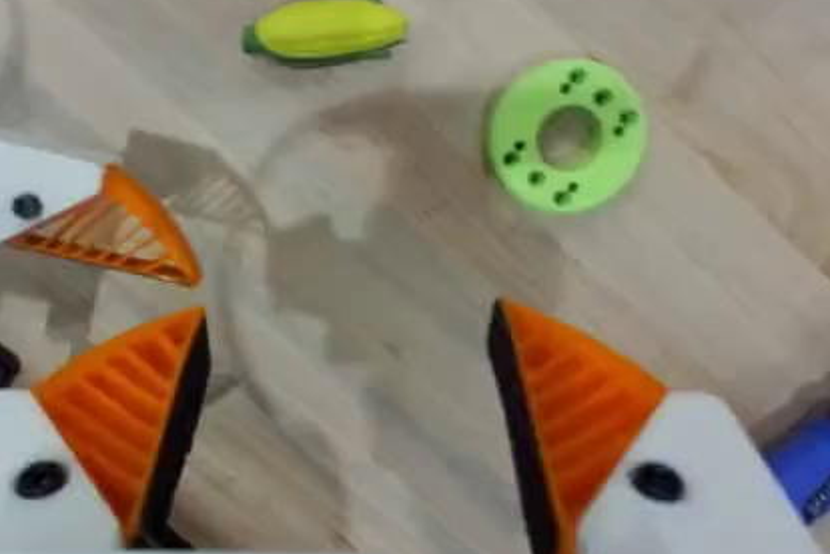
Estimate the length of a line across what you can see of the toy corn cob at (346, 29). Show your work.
True size ≈ 9.3 cm
Edges: (242, 39), (406, 24)
Apparent size = √((406 - 242)² + (39 - 24)²) = 165 px
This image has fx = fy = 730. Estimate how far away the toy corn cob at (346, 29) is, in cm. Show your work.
Depth = focal length · true size / apparent size = 730 · 9.3 / 165 = 41.1 cm
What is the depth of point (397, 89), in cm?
44.0
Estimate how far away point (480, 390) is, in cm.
47.9
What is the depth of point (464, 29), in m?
0.431
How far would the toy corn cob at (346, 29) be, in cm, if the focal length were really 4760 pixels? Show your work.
Depth = focal length · true size / apparent size = 4760 · 9.3 / 165 = 268.3 cm
